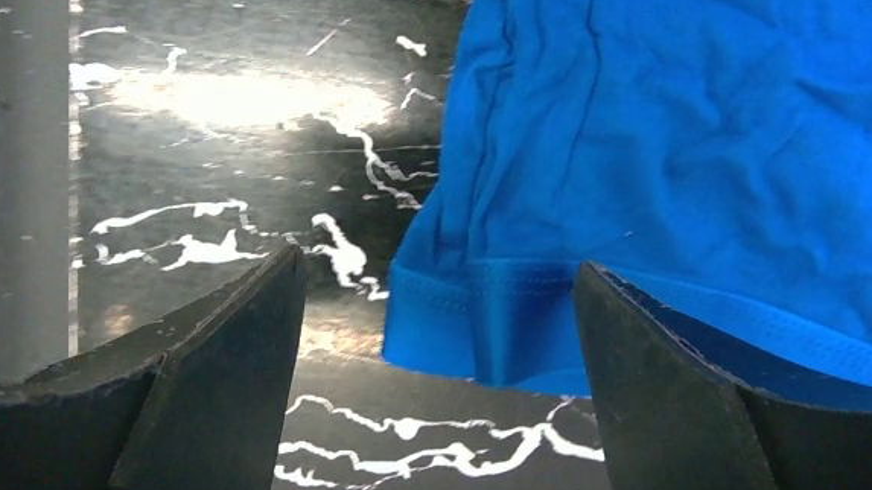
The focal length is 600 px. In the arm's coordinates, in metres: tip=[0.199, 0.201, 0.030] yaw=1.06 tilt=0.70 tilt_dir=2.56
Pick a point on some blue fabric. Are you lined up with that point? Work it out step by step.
Blue fabric: pixel (685, 93)
Spot straight below the gripper: (430, 261)
Error right in the picture ≈ 0.063 m
Error up in the picture ≈ 0.045 m
Picture right, in the arm's axes = (cos(yaw), sin(yaw)) = (cos(1.06), sin(1.06)) = (0.489, 0.872)
Picture up, in the arm's axes = (-sin(yaw), cos(yaw)) = (-0.872, 0.489)
Move = error right × picture right + error up × picture up = 0.063 × (0.489, 0.872) + 0.045 × (-0.872, 0.489) = (-0.008, 0.077) m
New position = tip + move = (0.199, 0.201) + (-0.008, 0.077) = (0.191, 0.278) m
Distance to move = √((-0.008)² + 0.077²) = 0.077 m
Lined up (within 0.02 m)? 0.077 ≥ 0.02, so no
